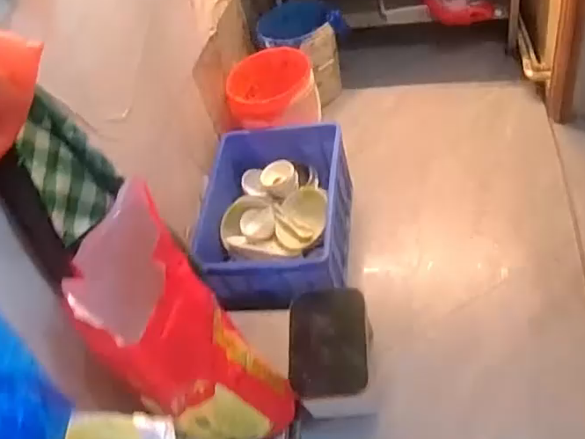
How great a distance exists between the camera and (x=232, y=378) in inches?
40.73

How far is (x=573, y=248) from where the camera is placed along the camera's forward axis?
156.6 cm

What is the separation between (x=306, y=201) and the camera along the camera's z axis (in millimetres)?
1781

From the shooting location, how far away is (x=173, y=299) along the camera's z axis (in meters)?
0.815

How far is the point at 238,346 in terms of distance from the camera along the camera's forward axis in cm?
108.4

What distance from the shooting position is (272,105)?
184.7 centimetres

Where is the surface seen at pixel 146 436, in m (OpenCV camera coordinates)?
(-0.199, 0.263, 0.631)

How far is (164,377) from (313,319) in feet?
2.281

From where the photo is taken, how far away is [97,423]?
0.633 m

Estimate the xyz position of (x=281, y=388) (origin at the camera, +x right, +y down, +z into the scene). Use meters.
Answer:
(-0.039, 0.399, 1.257)

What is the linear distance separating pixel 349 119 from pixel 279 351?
0.980m

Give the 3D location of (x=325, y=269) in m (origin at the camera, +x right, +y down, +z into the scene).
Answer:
(0.089, 0.135, 1.462)

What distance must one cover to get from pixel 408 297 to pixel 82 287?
1.084 metres

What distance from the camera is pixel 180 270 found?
0.883m

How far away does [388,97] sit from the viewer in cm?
205.9

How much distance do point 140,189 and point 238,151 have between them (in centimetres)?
88.4

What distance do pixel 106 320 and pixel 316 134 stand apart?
132.3 cm
